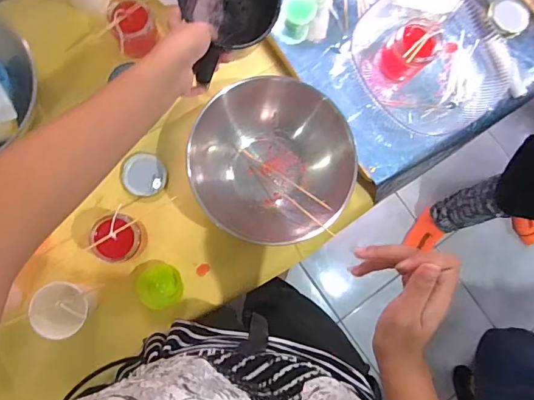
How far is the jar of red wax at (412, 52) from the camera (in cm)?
65.6
